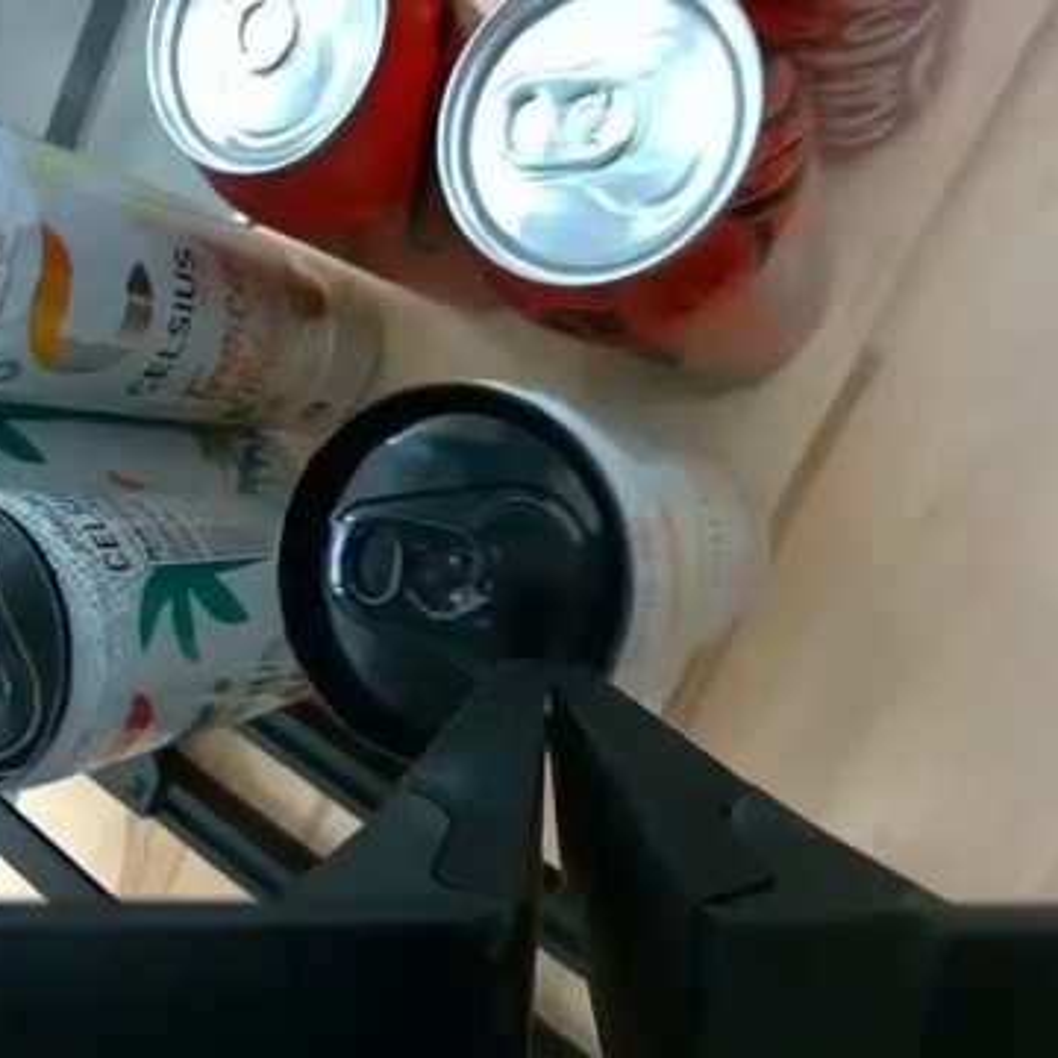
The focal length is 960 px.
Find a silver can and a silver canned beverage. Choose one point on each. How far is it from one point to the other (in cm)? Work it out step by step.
Silver can: pixel (69, 621), depth ≈ 16.1 cm
Silver canned beverage: pixel (1, 277), depth ≈ 17.2 cm
Difference in the image plane ≈ 6.4 cm
Depth difference = 17.2 − 16.1 = 1.1 cm
Straight-line distance = √(difference in the image plane² + depth difference²) = √(6.4² + 1.1²) = 6.5 cm
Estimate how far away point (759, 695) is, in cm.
30.7
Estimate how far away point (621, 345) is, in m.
0.172
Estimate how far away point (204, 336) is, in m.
0.224
